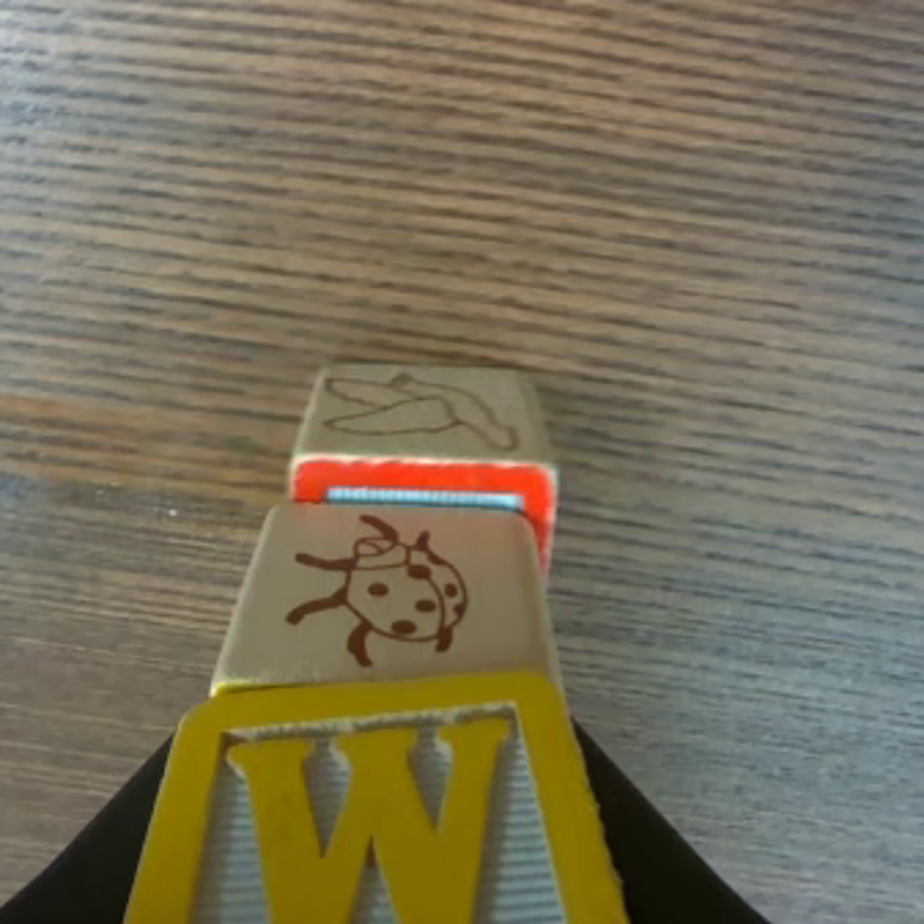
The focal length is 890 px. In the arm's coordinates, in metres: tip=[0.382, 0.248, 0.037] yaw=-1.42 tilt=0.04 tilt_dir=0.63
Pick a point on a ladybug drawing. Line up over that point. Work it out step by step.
Ladybug drawing: at (401, 593)
Spot straight below the gripper: (390, 540)
Gap right in the picture ≈ 0.002 m
Gap up in the picture ≈ 0.022 m (measured in the arm's xy plane; from this camera angle, the point appears below the landing spot)
Picture right, in the arm's axes = (cos(yaw), sin(yaw)) = (cos(-1.42), sin(-1.42)) = (0.150, -0.989)
Picture up, in the arm's axes = (-sin(yaw), cos(yaw)) = (0.989, 0.150)
Move = gap right × picture right + gap up × picture up = 0.002 × (0.150, -0.989) + 0.022 × (0.989, 0.150) = (0.022, 0.001) m
Goal = tip + move = (0.382, 0.248) + (0.022, 0.001) = (0.404, 0.249) m
Distance to move = √(0.022² + 0.001²) = 0.022 m
Lined up already (within 0.02 m)? 0.022 ≥ 0.02, so no
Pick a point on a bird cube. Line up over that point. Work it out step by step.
Bird cube: at (420, 431)
Spot straight below the gripper: (390, 540)
Gap right in the picture ≈ 0.004 m
Gap up in the picture ≈ 0.029 m
Picture right, in the arm's axes = (cos(yaw), sin(yaw)) = (cos(-1.42), sin(-1.42)) = (0.150, -0.989)
Picture up, in the arm's axes = (-sin(yaw), cos(yaw)) = (0.989, 0.150)
Move = gap right × picture right + gap up × picture up = 0.004 × (0.150, -0.989) + 0.029 × (0.989, 0.150) = (0.029, 0.000) m
Goal = tip + move = (0.382, 0.248) + (0.029, 0.000) = (0.411, 0.248) m
Distance to move = √(0.029² + 0.000²) = 0.029 m
Lined up already (within 0.02 m)? 0.029 ≥ 0.02, so no
